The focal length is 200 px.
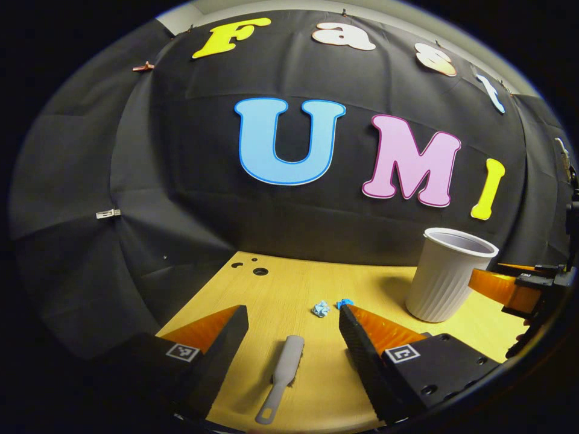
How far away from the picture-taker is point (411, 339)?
7.3 centimetres

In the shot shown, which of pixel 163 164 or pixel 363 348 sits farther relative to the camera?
pixel 163 164

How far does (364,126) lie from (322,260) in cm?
55.8

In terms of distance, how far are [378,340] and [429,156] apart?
65.8 cm

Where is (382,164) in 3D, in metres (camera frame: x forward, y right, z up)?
(0.532, 0.287, 0.189)

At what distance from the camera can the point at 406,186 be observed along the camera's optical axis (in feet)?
1.778

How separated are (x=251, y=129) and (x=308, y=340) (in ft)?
2.156

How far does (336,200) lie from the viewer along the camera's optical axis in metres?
0.601

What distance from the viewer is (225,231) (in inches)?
26.59

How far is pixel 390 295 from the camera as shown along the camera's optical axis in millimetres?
506

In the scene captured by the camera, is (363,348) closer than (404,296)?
Yes

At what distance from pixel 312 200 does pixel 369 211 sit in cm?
19.7

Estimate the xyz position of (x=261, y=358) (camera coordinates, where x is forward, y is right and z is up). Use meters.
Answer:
(0.276, -0.058, -0.311)

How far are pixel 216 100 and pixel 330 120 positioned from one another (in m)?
0.382

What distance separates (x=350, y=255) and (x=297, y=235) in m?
0.216

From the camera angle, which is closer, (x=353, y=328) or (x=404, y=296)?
(x=353, y=328)

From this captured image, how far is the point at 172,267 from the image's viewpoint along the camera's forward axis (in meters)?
0.606

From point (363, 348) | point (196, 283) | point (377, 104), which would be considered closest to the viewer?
point (363, 348)

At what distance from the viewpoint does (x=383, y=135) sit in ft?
1.634

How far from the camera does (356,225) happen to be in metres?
0.626

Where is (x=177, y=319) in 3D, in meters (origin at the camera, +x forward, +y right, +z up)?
(0.333, -0.266, -0.269)

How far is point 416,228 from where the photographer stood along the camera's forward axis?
1.935 ft

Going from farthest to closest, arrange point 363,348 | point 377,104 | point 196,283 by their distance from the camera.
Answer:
point 196,283, point 377,104, point 363,348
